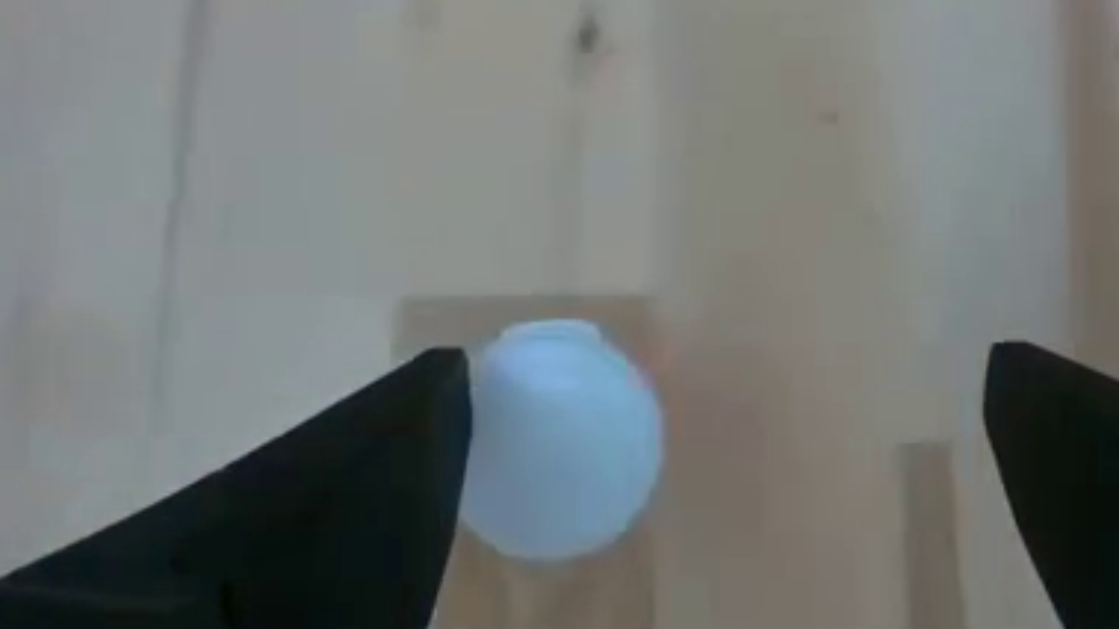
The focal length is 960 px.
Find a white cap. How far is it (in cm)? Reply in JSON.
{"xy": [571, 429], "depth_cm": 11.0}
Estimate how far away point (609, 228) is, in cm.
17.7
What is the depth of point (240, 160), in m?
0.179
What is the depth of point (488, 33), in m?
0.183
